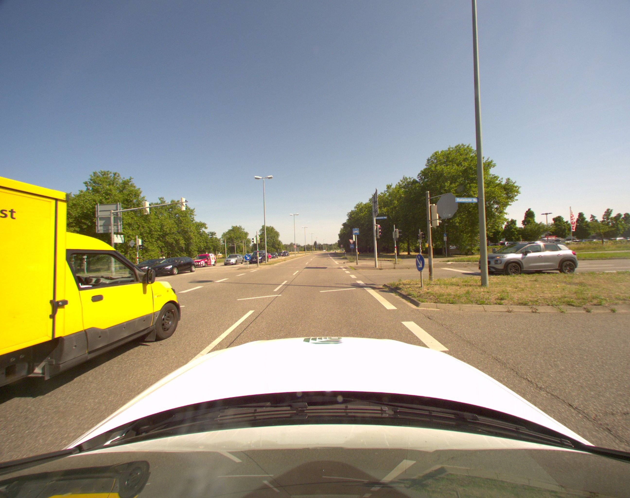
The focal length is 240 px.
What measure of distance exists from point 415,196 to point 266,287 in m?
29.6

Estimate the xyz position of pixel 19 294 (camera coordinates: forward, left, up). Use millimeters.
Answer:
(2169, 2765, -422)

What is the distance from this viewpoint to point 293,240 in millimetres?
56805

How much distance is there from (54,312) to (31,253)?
624 mm

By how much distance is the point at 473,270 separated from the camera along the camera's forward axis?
14.3 meters

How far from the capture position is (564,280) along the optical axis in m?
8.44

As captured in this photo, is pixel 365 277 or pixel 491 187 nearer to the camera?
pixel 365 277

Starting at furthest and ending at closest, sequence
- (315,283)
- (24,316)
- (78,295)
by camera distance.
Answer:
(315,283) > (78,295) > (24,316)

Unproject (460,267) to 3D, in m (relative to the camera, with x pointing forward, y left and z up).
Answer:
(16.87, -10.12, -1.40)

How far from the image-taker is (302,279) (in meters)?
12.3

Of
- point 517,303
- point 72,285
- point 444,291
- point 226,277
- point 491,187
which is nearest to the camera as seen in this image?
point 72,285

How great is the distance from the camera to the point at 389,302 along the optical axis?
6555 mm

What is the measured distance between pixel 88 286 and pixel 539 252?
16045 mm

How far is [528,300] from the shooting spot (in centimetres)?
579

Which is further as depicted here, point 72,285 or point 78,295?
point 72,285

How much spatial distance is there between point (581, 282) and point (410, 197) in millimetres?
27377

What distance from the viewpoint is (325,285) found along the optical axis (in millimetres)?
10156

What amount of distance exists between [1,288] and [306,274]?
13426mm

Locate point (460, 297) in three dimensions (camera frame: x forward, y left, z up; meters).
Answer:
(6.30, -3.78, -1.32)

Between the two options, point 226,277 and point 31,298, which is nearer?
point 31,298

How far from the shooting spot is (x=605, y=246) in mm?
32768

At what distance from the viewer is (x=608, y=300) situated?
5.52m

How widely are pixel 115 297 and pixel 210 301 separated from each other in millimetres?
4389
